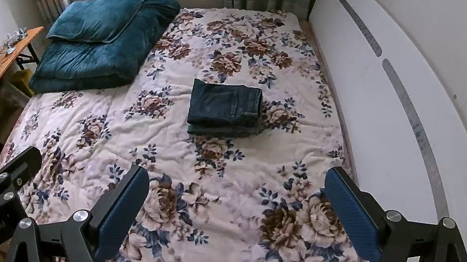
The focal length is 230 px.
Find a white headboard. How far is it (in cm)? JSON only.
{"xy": [415, 159], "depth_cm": 48.2}
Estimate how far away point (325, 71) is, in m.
1.101
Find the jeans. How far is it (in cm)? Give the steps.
Location: (220, 110)
Opposite edges: (190, 106), (260, 111)
Size in the image = sqrt((260 - 190)^2 + (111 - 106)^2) = 70 px
Real size ≈ 26.3 cm
Depth = focal length * real size / size in the image = 230 * 26.3 / 70 = 86.4 cm
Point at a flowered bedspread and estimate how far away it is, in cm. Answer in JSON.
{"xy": [236, 239], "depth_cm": 60.3}
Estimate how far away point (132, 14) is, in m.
1.128
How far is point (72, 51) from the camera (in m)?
1.042
